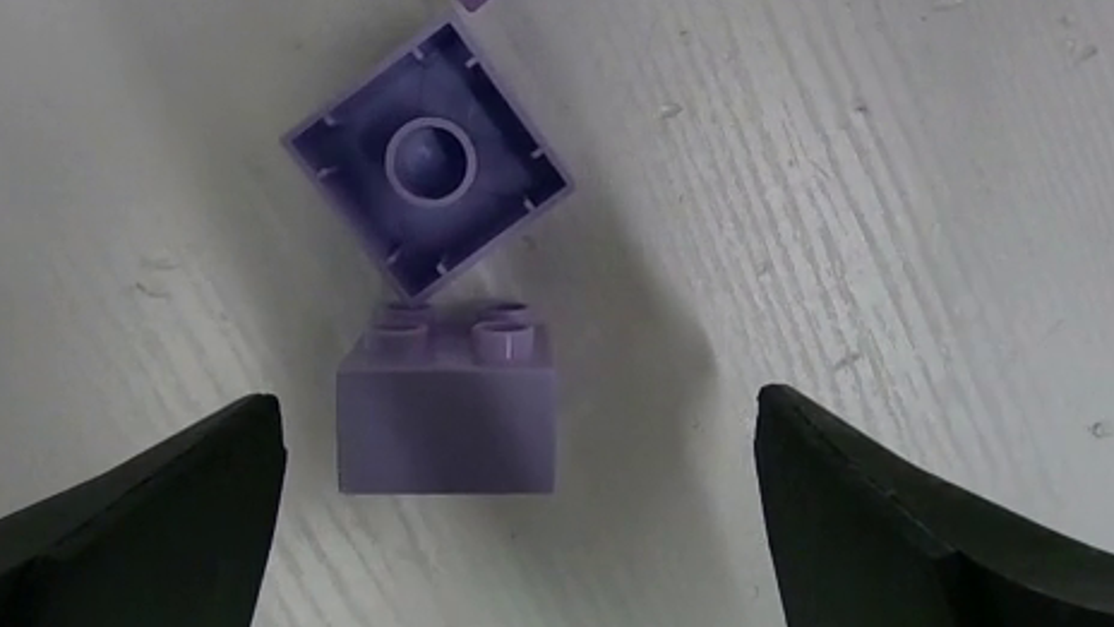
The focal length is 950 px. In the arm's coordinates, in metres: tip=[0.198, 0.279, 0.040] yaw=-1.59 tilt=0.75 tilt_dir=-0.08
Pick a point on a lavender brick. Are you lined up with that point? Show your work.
Lavender brick: at (452, 414)
Spot straight below the gripper: (519, 410)
Gap right in the picture: about -0.010 m
Gap up in the picture: about 0.003 m
Picture right, in the arm's axes = (cos(yaw), sin(yaw)) = (cos(-1.59), sin(-1.59)) = (-0.019, -1.000)
Picture up, in the arm's axes = (-sin(yaw), cos(yaw)) = (1.000, -0.019)
Move = gap right * picture right + gap up * picture up = -0.010 * (-0.019, -1.000) + 0.003 * (1.000, -0.019) = (0.003, 0.010) m
Goal = tip + move = (0.198, 0.279) + (0.003, 0.010) = (0.201, 0.289) m
Distance to move = sqrt(0.003^2 + 0.010^2) = 0.010 m
Lined up (within 0.02 m)? 0.010 < 0.02, so yes
